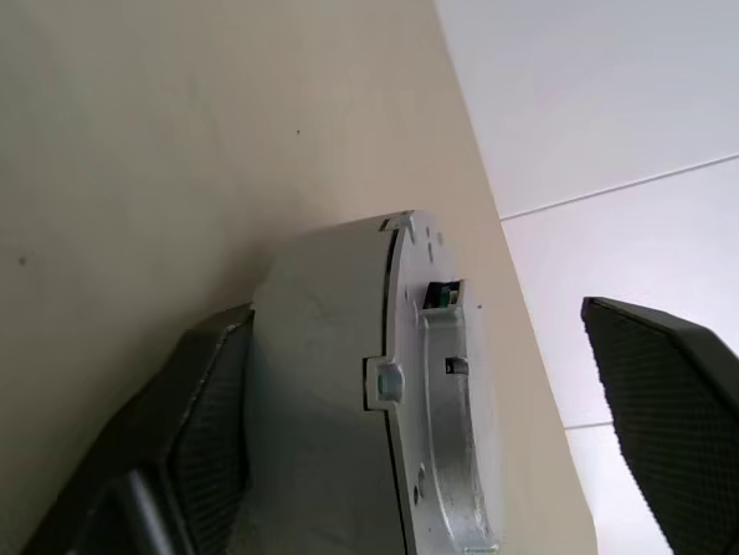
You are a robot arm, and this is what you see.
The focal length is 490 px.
(1) Where along the depth axis is the plain grey lid @ (456, 443), counting from the camera?
1: 3 centimetres 2: 9 centimetres 3: 5 centimetres
Solution: 2
(2) Where along the depth axis is the surface at (337, 364), counting from the camera?
1: 4 centimetres 2: 3 centimetres 3: 1 centimetre 4: 8 centimetres
Solution: 4
(3) Where along the depth axis is the surface at (391, 308), counting from the camera?
1: 3 centimetres 2: 4 centimetres 3: 6 centimetres 4: 8 centimetres
Solution: 4
(4) Where along the depth axis is the surface at (137, 298), counting from the camera?
1: 14 centimetres 2: 9 centimetres
Solution: 2
